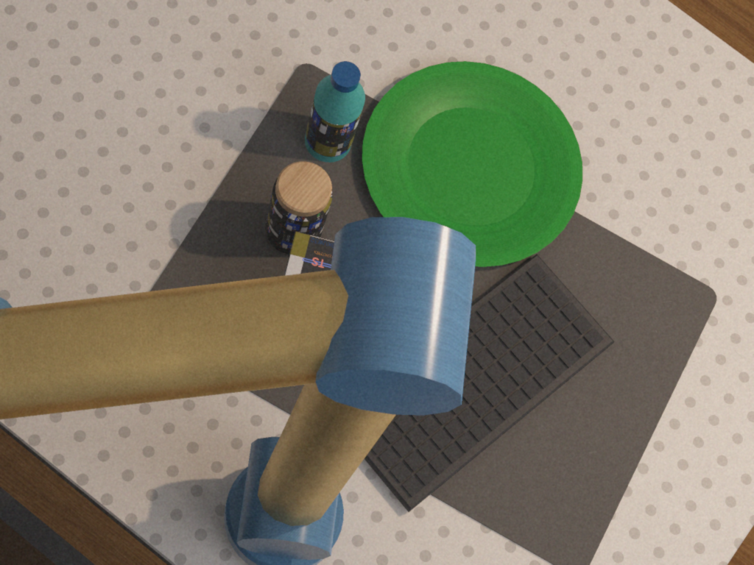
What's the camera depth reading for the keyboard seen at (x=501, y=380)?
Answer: 1.62 m.
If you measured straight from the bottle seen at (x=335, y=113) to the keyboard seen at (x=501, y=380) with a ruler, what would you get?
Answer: 0.34 m.
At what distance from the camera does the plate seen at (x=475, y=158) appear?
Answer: 1.72 m.
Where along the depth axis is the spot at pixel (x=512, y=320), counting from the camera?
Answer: 1.64 m.
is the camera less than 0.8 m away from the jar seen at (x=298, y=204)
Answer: Nope.
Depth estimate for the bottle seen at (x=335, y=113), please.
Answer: 1.58 m.
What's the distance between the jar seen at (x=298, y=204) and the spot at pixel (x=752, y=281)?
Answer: 0.55 m.
